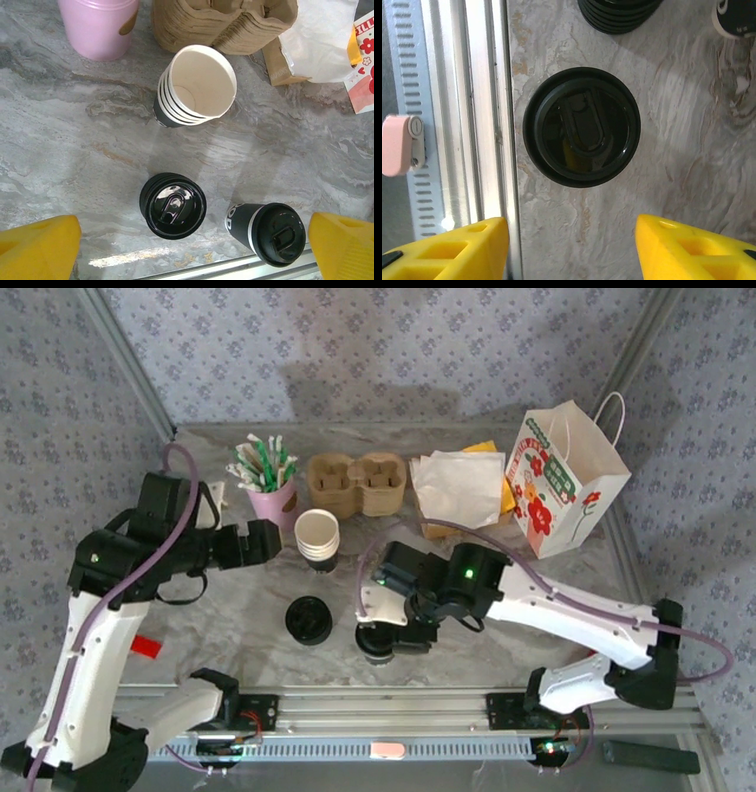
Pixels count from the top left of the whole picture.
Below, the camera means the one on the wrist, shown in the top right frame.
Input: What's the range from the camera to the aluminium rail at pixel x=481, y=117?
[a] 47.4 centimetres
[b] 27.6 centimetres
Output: [b] 27.6 centimetres
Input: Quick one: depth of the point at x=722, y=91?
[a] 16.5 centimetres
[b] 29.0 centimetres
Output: [b] 29.0 centimetres
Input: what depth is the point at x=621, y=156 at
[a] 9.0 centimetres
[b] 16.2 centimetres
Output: [b] 16.2 centimetres
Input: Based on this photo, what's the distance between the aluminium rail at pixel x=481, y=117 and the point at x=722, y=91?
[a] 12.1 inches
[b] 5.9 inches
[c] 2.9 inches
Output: [a] 12.1 inches
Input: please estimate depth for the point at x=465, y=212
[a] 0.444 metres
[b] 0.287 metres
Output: [b] 0.287 metres
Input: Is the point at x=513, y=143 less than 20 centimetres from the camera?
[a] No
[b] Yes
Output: [a] No
